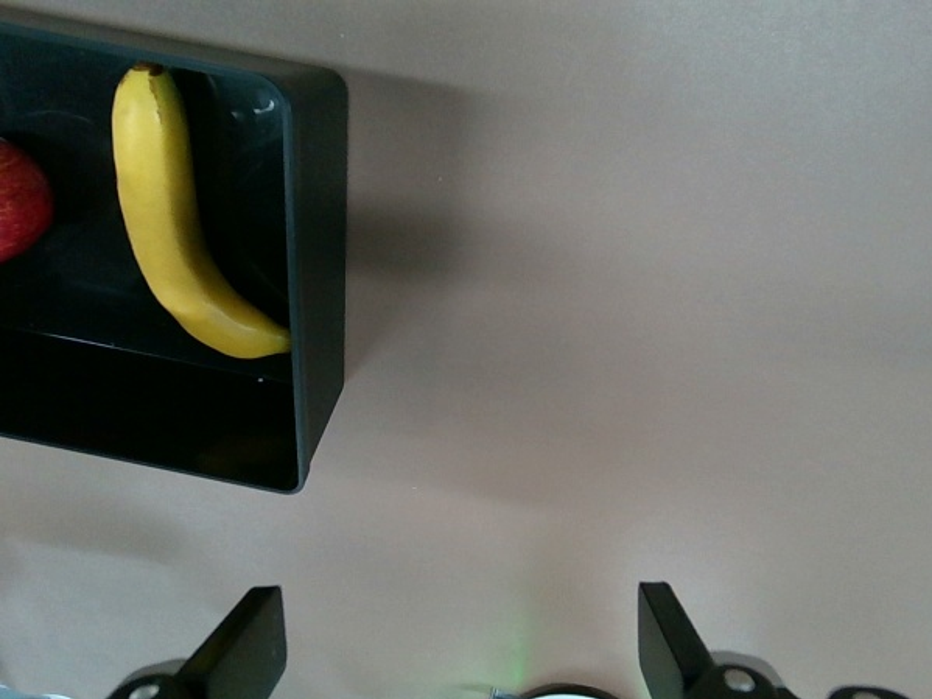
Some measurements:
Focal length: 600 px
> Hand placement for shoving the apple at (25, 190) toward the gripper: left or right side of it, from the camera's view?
Left
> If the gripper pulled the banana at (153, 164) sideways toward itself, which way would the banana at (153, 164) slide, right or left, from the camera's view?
Right
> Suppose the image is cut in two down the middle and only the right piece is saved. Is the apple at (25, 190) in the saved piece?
No
